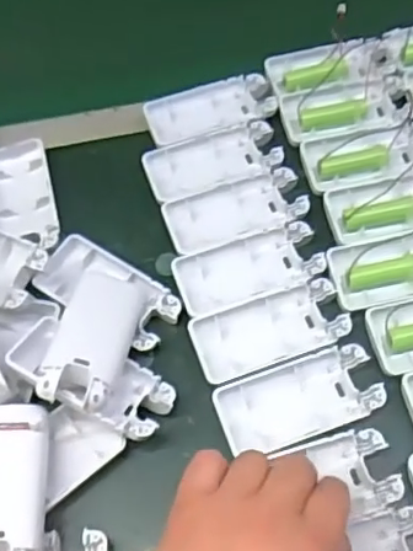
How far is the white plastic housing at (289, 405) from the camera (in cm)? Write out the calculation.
Endpoints: (227, 442), (384, 383)
Actual size ≈ 9.9 cm
Size in the image = √((384 - 227)² + (442 - 383)²) = 168 px
Focal length ≈ 690 px
Distance from the camera = focal length × actual size / size in the image = 690 × 9.9 / 168 = 40.7 cm
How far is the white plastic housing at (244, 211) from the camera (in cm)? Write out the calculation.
Endpoints: (171, 238), (307, 195)
Actual size ≈ 9.8 cm
Size in the image = √((307 - 171)² + (238 - 195)²) = 143 px
Distance from the camera = focal length × actual size / size in the image = 690 × 9.8 / 143 = 47.3 cm
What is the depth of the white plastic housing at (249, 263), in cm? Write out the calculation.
Endpoints: (183, 298), (323, 253)
Actual size ≈ 9.6 cm
Size in the image = √((323 - 183)² + (298 - 253)²) = 147 px
Distance from the camera = focal length × actual size / size in the image = 690 × 9.6 / 147 = 45.1 cm
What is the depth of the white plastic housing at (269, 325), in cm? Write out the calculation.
Endpoints: (201, 366), (350, 315)
Actual size ≈ 9.8 cm
Size in the image = √((350 - 201)² + (366 - 315)²) = 157 px
Distance from the camera = focal length × actual size / size in the image = 690 × 9.8 / 157 = 43.1 cm
